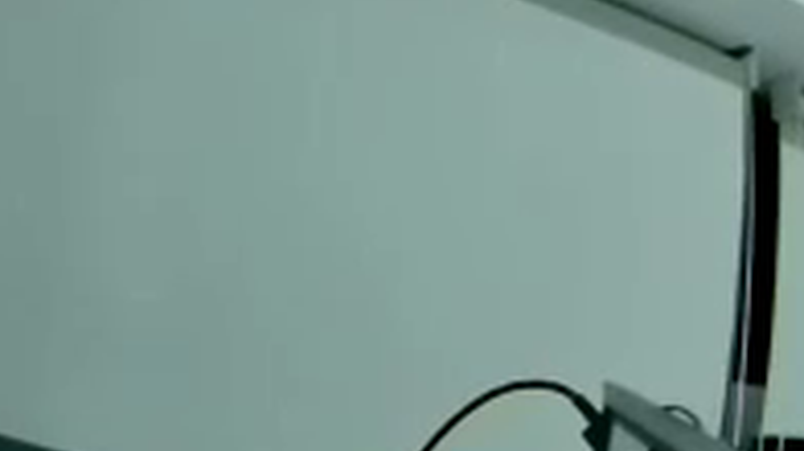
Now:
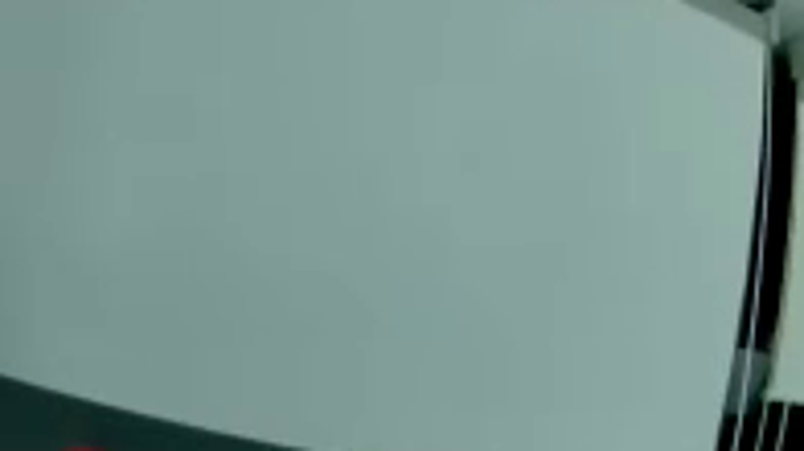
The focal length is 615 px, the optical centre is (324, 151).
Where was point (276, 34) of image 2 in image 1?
[270, 108]
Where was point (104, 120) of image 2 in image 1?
[109, 195]
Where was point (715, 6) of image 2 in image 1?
[694, 56]
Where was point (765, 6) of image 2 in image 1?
[743, 52]
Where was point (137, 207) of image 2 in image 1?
[143, 276]
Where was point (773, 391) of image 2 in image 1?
[766, 426]
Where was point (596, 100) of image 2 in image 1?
[579, 155]
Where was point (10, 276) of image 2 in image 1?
[23, 345]
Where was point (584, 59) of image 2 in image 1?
[566, 116]
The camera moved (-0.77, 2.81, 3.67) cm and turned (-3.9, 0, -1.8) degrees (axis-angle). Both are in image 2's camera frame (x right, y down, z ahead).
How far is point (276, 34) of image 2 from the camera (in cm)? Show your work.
In image 1: (270, 108)
Lens distortion: small
Corrected for the turn = (270, 108) rotated by (3.9, 0, 1.8) degrees = (272, 64)
Parallax in y = 64 - 34 = 30 px
Pixels from centre = 64 - 151 = -87 px
Depth = (focal length * move down - pixels from centre * move ahead) / parallax = (615 * 2.81 - (-87) * 3.67) / 30 = (1728.15 - (-319.29)) / 30 = 2047.44 / 30 = 68.2 cm
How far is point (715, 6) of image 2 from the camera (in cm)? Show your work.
In image 1: (694, 56)
Lens distortion: too large to triangulate
Estimated depth ~ 83.5 cm
